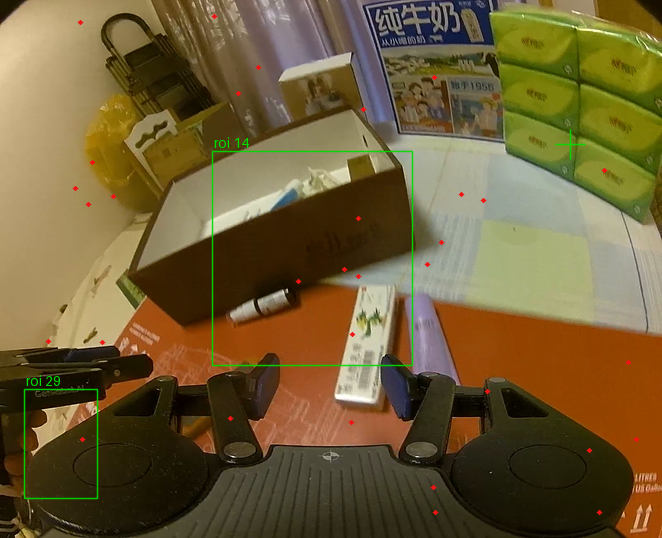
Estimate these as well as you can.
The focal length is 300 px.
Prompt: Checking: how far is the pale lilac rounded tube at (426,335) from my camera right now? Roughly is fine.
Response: about 27cm

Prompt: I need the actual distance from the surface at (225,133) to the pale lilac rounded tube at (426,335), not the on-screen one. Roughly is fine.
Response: about 122cm

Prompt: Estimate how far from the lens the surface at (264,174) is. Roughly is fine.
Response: about 51cm

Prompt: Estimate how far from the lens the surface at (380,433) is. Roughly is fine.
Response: about 25cm

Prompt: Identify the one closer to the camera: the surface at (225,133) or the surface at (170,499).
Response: the surface at (170,499)

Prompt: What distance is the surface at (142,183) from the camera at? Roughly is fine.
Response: about 132cm

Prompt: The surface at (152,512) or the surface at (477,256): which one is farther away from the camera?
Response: the surface at (477,256)

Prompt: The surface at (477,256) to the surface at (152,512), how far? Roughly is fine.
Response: about 36cm

